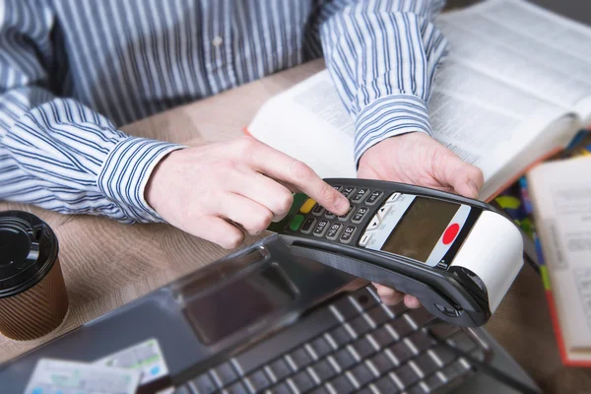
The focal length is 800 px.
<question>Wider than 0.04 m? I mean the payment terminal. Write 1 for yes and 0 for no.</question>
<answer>1</answer>
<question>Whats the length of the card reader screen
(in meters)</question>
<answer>0.055 m</answer>
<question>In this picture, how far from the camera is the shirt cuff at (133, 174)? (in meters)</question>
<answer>0.658 m</answer>
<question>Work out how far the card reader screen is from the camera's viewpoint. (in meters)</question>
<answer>0.591 m</answer>
